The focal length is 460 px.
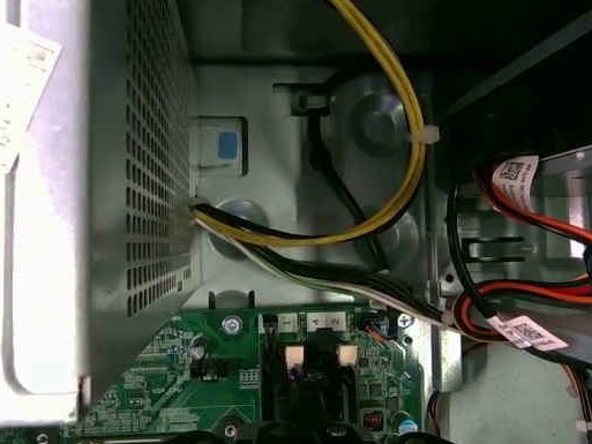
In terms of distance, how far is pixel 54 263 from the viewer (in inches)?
1.84

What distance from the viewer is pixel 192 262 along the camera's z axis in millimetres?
166

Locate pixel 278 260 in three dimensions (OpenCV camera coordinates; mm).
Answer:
(-7, 15, 184)

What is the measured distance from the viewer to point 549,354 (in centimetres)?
13.7

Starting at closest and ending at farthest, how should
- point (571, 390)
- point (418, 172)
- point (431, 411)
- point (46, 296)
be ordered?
point (46, 296)
point (418, 172)
point (571, 390)
point (431, 411)

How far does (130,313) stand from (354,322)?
14.0 cm

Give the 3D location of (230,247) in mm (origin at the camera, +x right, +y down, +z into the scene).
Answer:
(-29, 11, 201)

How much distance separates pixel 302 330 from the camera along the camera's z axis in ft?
0.63

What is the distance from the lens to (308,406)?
134 mm

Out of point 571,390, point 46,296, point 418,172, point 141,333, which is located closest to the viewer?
point 46,296

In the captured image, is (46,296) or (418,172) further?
(418,172)

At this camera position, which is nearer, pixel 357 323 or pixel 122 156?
pixel 122 156

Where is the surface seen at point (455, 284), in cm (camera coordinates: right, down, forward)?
(7.1, 2.8, 20.7)

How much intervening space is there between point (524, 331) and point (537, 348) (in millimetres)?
15

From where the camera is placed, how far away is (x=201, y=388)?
0.19 m

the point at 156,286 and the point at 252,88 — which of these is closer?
the point at 156,286

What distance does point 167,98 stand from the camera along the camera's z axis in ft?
0.38

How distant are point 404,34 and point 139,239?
0.14m

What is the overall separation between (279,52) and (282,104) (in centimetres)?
2.3

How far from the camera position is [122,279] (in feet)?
0.21

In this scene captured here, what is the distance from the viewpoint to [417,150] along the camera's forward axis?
13.7 cm

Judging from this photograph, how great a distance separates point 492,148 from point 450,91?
0.235 feet

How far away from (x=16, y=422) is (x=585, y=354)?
12.8 centimetres
